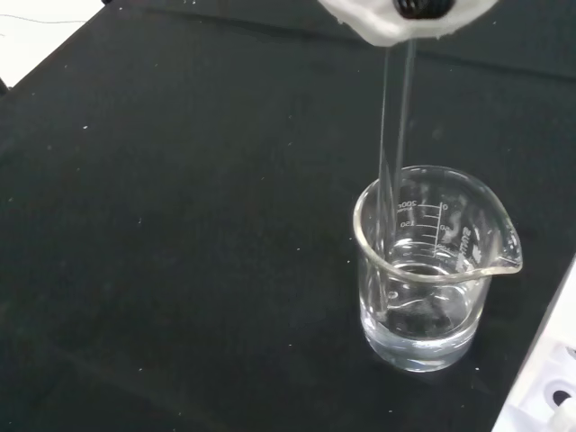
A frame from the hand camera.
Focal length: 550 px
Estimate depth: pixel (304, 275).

13.9 inches.

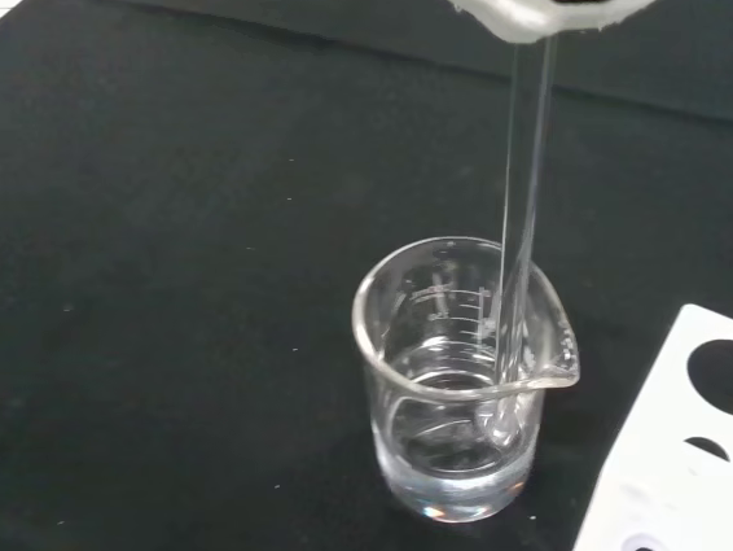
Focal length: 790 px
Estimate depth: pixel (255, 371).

14.4 inches.

